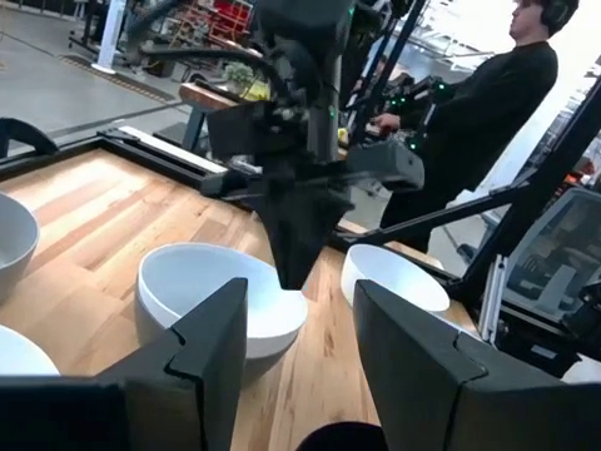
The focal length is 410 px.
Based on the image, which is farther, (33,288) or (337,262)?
(337,262)

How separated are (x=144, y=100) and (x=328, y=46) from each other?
4226 mm

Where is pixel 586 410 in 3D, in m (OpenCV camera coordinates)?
(0.028, 0.018, 0.041)

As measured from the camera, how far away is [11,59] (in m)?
3.486

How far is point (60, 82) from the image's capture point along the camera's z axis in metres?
3.482

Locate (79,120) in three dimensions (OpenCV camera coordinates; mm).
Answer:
(-1656, -783, 2915)

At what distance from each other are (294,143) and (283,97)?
31mm

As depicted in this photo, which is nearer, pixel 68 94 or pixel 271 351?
pixel 271 351

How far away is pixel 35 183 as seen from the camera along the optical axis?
1.661ft

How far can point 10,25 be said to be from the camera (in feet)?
13.650

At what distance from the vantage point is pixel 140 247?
1.582ft

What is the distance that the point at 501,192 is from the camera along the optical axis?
2.227 ft

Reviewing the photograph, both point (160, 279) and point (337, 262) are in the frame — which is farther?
point (337, 262)

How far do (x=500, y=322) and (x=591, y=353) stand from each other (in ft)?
0.589

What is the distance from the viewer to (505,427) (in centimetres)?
5.3

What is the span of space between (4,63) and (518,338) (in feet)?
13.914

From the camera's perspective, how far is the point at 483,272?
72.4 centimetres
